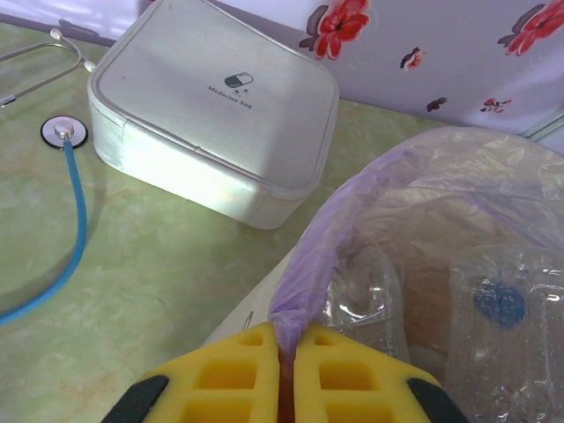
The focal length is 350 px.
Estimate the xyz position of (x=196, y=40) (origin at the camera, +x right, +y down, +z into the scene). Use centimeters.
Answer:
(-10.1, -20.0, 40.5)

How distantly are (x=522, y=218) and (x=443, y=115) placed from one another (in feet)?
1.998

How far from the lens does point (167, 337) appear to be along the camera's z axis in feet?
1.129

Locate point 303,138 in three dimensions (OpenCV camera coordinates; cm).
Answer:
(2.5, -8.5, 40.6)

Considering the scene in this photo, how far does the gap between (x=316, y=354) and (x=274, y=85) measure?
0.400 metres

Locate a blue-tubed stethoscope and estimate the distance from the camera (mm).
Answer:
[80,220], 351 mm

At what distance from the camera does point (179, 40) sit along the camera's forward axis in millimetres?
396

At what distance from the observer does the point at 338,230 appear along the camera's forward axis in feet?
0.345

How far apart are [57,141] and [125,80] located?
0.113 meters

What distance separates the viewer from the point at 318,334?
8.2 centimetres

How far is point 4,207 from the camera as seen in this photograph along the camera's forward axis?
1.101 ft

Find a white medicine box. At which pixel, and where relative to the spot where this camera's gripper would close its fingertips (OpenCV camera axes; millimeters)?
[216, 110], offset (-72, -138, 278)

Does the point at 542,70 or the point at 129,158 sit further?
the point at 542,70

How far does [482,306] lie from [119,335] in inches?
12.12

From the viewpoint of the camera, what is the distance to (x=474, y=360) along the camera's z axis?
0.206 meters

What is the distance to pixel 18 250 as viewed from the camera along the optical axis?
0.325 meters

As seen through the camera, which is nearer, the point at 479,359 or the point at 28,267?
the point at 479,359

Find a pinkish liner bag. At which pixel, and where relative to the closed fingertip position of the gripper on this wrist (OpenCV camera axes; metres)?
(414, 176), offset (0.063, -0.046, 0.072)

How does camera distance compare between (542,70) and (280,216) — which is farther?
(542,70)

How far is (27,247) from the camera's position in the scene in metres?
0.329
